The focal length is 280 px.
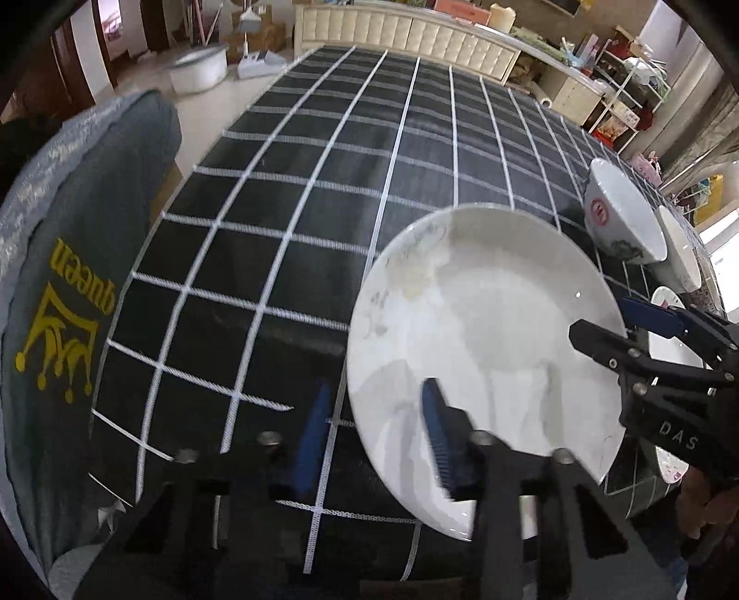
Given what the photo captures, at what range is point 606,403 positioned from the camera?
0.411ft

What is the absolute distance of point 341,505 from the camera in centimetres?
10.9

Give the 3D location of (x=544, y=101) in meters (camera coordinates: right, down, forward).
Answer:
(0.964, -1.175, 1.047)

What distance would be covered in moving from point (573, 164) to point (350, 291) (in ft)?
1.084

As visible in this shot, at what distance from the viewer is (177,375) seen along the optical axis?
4.67 inches

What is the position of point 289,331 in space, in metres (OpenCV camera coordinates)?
(-0.042, 0.011, 0.137)

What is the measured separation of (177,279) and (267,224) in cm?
6.5

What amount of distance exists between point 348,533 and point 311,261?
145 millimetres

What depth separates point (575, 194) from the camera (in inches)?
8.89

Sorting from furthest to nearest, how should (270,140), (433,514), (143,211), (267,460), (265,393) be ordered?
(143,211), (270,140), (265,393), (433,514), (267,460)

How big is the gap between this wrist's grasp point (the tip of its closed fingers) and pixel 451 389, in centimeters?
3.9

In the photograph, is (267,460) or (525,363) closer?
(267,460)

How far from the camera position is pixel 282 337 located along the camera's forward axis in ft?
0.445

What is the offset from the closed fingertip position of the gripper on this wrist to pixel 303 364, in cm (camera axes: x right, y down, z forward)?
(-3.4, -0.8, 0.2)

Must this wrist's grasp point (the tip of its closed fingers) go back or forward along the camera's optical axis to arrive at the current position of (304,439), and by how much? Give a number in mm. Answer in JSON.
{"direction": "back", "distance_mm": 49}

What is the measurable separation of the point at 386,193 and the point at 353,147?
0.180 feet

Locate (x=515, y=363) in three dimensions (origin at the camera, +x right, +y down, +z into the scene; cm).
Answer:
(7.9, 3.0, 14.3)

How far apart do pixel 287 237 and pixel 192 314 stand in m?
0.070

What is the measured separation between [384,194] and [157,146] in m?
0.425

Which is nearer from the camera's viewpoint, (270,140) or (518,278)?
(518,278)

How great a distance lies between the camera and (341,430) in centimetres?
12.4

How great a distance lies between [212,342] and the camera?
5.06 inches

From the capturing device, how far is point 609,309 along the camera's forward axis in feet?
0.446

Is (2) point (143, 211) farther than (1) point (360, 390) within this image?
Yes

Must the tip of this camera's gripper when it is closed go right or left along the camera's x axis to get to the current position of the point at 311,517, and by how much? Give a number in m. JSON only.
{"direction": "left", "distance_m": 0.029}

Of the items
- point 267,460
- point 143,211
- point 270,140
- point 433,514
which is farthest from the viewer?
point 143,211

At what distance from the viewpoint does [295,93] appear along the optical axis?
0.217 m
